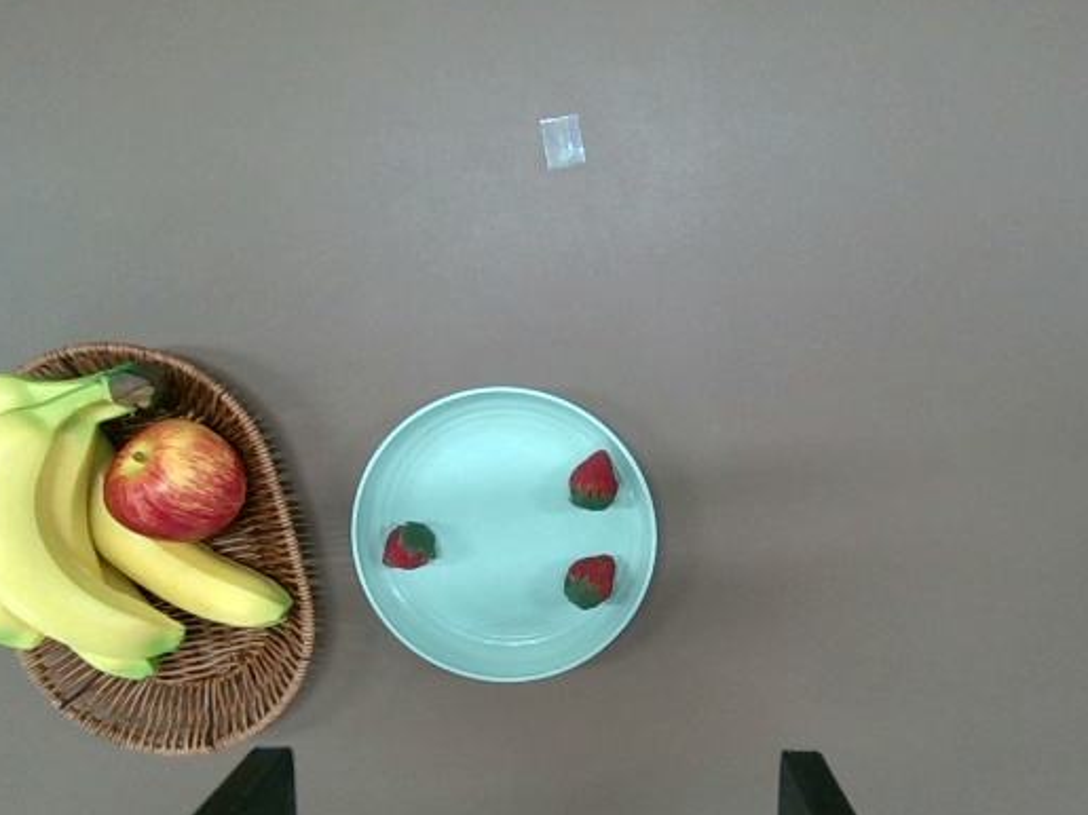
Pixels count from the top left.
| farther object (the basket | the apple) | The basket |
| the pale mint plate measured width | 19.8 cm |
